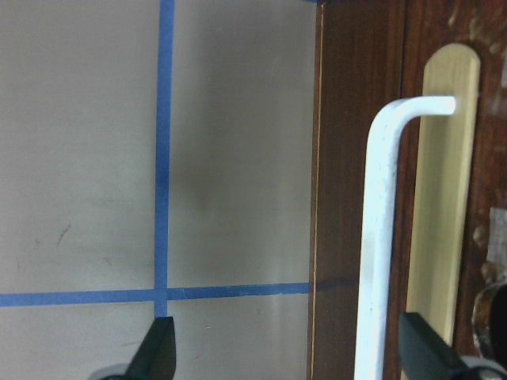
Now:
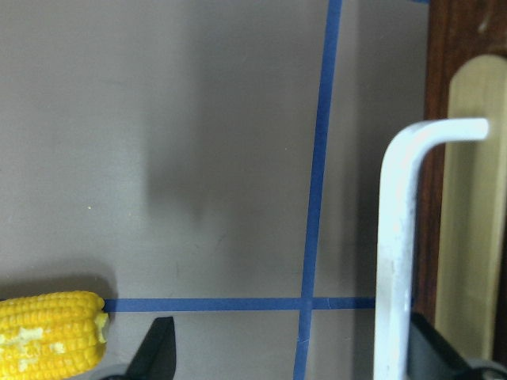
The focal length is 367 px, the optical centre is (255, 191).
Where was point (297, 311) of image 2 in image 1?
[151, 302]
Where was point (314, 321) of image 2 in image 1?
[170, 312]
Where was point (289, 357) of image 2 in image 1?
hidden
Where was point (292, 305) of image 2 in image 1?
[146, 297]
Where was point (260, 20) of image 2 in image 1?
[87, 12]
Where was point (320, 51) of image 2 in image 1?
[155, 43]
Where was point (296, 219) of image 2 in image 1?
[143, 212]
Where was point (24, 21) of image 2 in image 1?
out of view
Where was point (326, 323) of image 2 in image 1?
[184, 313]
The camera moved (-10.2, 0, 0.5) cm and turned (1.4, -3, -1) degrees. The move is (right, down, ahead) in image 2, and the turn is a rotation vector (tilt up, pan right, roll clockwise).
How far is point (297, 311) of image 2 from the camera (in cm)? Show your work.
Match in image 1: (151, 302)
Lens distortion: small
With the camera's turn undone = (151, 302) rotated by (-1.4, 3, 1) degrees = (169, 309)
Disparity in x = 169 - 297 = -128 px
Pixels from centre = 169 - 255 = -86 px
Depth = (focal length * move right - pixels from centre * move ahead) / disparity = (367 * (-10.2) - (-86) * 0.5) / (-128) = (-3743.4 - (-43)) / (-128) = -3700.4 / (-128) = 28.9 cm
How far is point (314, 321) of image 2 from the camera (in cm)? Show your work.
Match in image 1: (170, 312)
Lens distortion: small
With the camera's turn undone = (170, 312) rotated by (-1.4, 3, 1) degrees = (187, 319)
Disparity in x = 187 - 314 = -127 px
Pixels from centre = 187 - 255 = -68 px
Depth = (focal length * move right - pixels from centre * move ahead) / disparity = (367 * (-10.2) - (-68) * 0.5) / (-127) = (-3743.4 - (-34)) / (-127) = -3709.4 / (-127) = 29.2 cm
